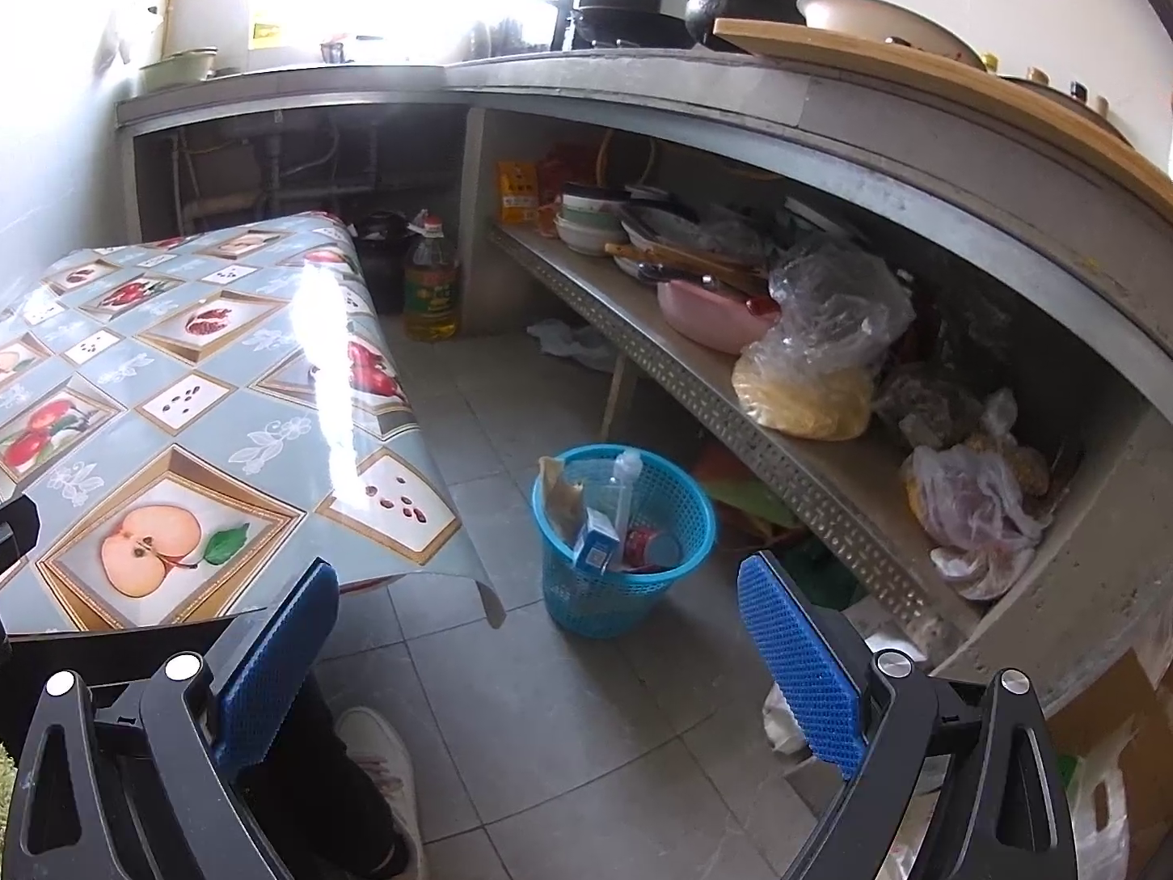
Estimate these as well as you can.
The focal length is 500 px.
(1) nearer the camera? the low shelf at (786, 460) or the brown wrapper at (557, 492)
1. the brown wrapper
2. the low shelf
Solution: 2
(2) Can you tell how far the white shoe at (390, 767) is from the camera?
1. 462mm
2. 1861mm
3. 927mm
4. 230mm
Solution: 1
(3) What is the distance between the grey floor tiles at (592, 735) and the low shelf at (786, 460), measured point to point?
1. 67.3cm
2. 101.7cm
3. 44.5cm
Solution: 3
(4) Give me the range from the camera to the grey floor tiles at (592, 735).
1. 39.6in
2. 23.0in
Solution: 2
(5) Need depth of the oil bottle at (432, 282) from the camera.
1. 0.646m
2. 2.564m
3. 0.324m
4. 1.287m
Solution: 4
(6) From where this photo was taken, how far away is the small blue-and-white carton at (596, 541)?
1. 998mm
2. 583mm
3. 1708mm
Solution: 2
